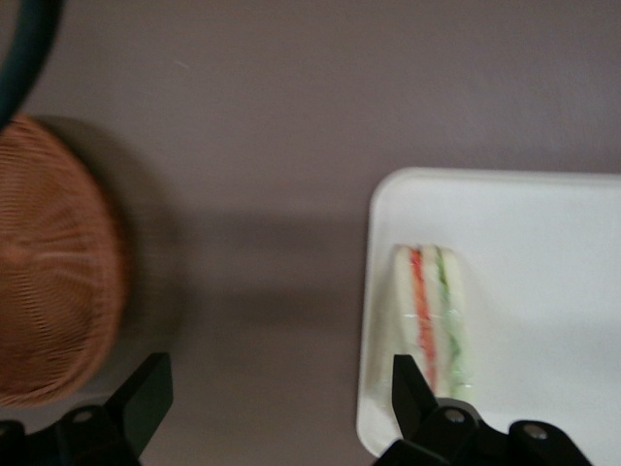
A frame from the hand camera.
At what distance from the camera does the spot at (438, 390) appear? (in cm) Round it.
26 centimetres.
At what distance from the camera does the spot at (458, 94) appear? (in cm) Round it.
29 centimetres.
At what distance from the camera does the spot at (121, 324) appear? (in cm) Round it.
39 centimetres.
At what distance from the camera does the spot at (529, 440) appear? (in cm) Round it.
9 centimetres.
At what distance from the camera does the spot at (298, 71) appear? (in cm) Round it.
31 centimetres.
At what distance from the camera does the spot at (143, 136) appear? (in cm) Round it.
35 centimetres.
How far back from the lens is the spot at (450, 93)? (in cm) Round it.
29 centimetres.
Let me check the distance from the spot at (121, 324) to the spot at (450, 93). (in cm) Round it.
38 centimetres.
